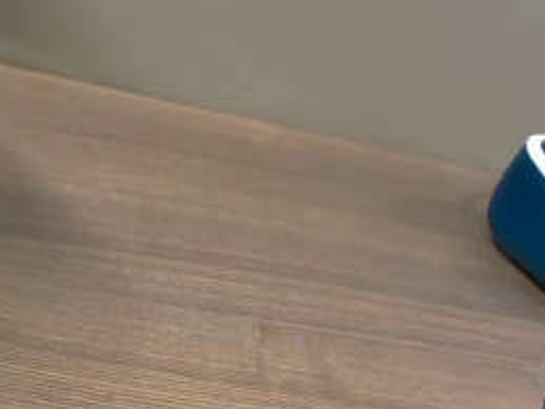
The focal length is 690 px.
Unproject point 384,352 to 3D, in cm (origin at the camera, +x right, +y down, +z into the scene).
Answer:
(6.3, 8.5, 40.9)

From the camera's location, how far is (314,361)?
38.5 centimetres

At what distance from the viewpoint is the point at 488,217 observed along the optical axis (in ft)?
1.873

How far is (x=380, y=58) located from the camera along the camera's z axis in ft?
2.050

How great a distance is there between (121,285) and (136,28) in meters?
0.285

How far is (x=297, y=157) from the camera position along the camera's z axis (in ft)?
1.951

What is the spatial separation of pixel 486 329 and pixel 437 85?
263mm

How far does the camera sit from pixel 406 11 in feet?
1.981

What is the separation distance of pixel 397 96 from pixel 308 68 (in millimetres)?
88

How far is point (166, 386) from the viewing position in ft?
1.096

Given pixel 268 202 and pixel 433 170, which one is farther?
pixel 433 170

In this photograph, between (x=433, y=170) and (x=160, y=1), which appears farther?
(x=433, y=170)

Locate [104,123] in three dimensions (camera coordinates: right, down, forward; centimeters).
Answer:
(-13.6, -6.5, 54.5)

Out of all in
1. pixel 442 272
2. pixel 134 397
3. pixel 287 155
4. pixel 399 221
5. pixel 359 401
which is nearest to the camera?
pixel 134 397

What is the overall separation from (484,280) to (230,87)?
27.2cm

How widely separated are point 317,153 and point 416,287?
0.177m

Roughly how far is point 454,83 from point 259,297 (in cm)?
33.0

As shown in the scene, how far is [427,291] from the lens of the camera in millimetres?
478

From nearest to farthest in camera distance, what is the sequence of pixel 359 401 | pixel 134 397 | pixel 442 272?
pixel 134 397 < pixel 359 401 < pixel 442 272

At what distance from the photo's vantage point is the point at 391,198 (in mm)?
583

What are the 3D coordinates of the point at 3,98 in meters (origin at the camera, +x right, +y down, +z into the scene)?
(-0.218, -0.086, 0.533)

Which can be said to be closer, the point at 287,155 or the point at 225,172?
the point at 225,172

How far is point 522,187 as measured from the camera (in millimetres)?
524
